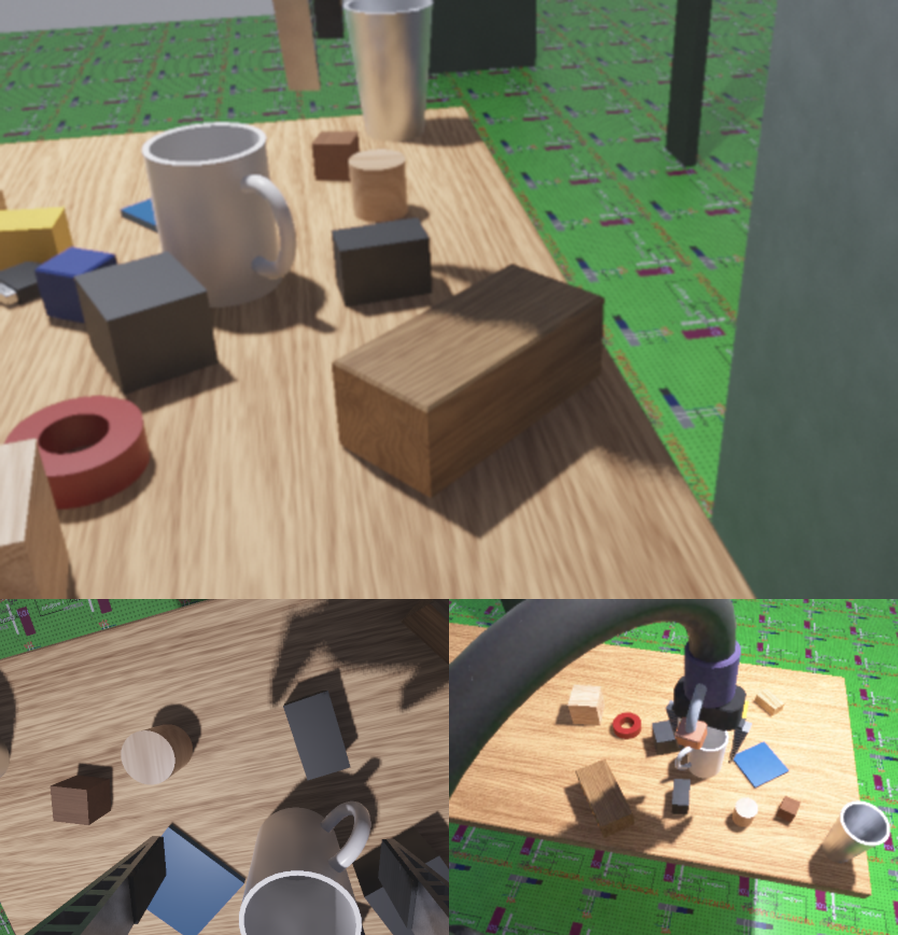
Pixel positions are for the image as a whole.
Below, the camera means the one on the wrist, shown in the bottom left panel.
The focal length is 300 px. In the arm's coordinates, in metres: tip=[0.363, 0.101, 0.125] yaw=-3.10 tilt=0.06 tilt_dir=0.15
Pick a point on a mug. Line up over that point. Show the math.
Mug: pixel (303, 906)
Spot straight below the gripper: (281, 768)
Offset right in the image ~ 0.020 m
Offset up in the image ~ -0.103 m
Image right, in the arm's axes = (cos(yaw), sin(yaw)) = (cos(-3.10), sin(-3.10)) = (-0.999, -0.042)
Image up, in the arm's axes = (-sin(yaw), cos(yaw)) = (0.042, -0.999)
Move = offset right * image right + offset up * image up = 0.020 * (-0.999, -0.042) + (-0.103) * (0.042, -0.999) = (-0.024, 0.102) m
New position = tip + move = (0.363, 0.101) + (-0.024, 0.102) = (0.339, 0.203) m
Distance to move = sqrt((-0.024)**2 + 0.102**2) = 0.105 m
Lined up before moving (within 0.02 m)? 0.105 >= 0.02, so no
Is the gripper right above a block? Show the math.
Block: pixel (317, 735)
Spot straight below the gripper: (281, 768)
Offset right in the image ~ 0.024 m
Offset up in the image ~ 0.034 m
Image right, in the arm's axes = (cos(yaw), sin(yaw)) = (cos(-3.10), sin(-3.10)) = (-0.999, -0.042)
Image up, in the arm's axes = (-sin(yaw), cos(yaw)) = (0.042, -0.999)
Move = offset right * image right + offset up * image up = 0.024 * (-0.999, -0.042) + 0.034 * (0.042, -0.999) = (-0.023, -0.035) m
New position = tip + move = (0.363, 0.101) + (-0.023, -0.035) = (0.340, 0.066) m
Distance to move = sqrt((-0.023)**2 + (-0.035)**2) = 0.042 m
Lined up (within 0.02 m)? 0.042 >= 0.02, so no
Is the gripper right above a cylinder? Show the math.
Cylinder: pixel (156, 753)
Spot straight below the gripper: (281, 768)
Offset right in the image ~ -0.089 m
Offset up in the image ~ 0.020 m
Image right, in the arm's axes = (cos(yaw), sin(yaw)) = (cos(-3.10), sin(-3.10)) = (-0.999, -0.042)
Image up, in the arm's axes = (-sin(yaw), cos(yaw)) = (0.042, -0.999)
Move = offset right * image right + offset up * image up = -0.089 * (-0.999, -0.042) + 0.020 * (0.042, -0.999) = (0.090, -0.016) m
New position = tip + move = (0.363, 0.101) + (0.090, -0.016) = (0.453, 0.085) m
Distance to move = sqrt(0.090**2 + (-0.016)**2) = 0.091 m
Lined up (within 0.02 m)? 0.091 >= 0.02, so no
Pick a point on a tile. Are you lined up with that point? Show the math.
Tile: pixel (192, 885)
Spot straight below the gripper: (281, 768)
Offset right in the image ~ -0.082 m
Offset up in the image ~ -0.112 m
Image right, in the arm's axes = (cos(yaw), sin(yaw)) = (cos(-3.10), sin(-3.10)) = (-0.999, -0.042)
Image up, in the arm's axes = (-sin(yaw), cos(yaw)) = (0.042, -0.999)
Move = offset right * image right + offset up * image up = -0.082 * (-0.999, -0.042) + (-0.112) * (0.042, -0.999) = (0.077, 0.115) m
New position = tip + move = (0.363, 0.101) + (0.077, 0.115) = (0.440, 0.216) m
Distance to move = sqrt(0.077**2 + 0.115**2) = 0.138 m
Lined up (within 0.02 m)? 0.138 >= 0.02, so no
